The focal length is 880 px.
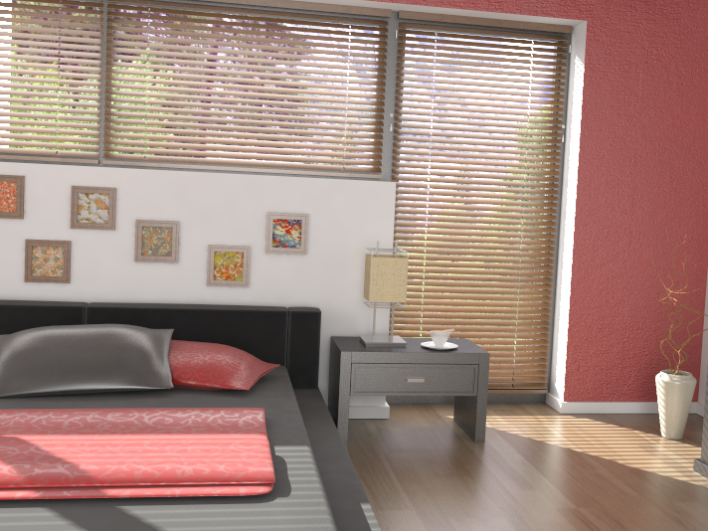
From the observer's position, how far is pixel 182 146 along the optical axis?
4.51m

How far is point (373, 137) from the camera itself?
4.64m

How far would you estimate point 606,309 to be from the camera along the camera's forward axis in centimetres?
473

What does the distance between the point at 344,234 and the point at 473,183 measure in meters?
0.83

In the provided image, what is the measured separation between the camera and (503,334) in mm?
4856

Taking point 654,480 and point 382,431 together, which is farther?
point 382,431

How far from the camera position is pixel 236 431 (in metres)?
2.96

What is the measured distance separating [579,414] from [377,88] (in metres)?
2.06

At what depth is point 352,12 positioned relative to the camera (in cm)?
455

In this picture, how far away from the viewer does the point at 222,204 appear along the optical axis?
14.1 feet

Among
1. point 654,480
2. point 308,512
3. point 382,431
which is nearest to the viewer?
point 308,512

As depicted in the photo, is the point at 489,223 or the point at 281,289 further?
the point at 489,223

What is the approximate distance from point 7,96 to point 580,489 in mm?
3271

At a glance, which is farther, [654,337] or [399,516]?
[654,337]

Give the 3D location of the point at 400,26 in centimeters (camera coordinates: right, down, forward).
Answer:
(24, -125, 460)

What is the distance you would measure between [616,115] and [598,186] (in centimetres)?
39

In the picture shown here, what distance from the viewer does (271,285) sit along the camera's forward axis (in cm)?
437

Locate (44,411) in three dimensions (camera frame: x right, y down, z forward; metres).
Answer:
(-1.05, 0.49, 3.07)

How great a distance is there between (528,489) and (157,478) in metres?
1.64

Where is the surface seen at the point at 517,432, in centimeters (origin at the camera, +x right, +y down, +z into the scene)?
(81, 82, 433)

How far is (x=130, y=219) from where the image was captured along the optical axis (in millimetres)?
4244

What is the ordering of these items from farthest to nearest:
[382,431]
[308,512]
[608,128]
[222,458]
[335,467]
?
[608,128] → [382,431] → [335,467] → [222,458] → [308,512]

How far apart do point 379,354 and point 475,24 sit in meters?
1.88
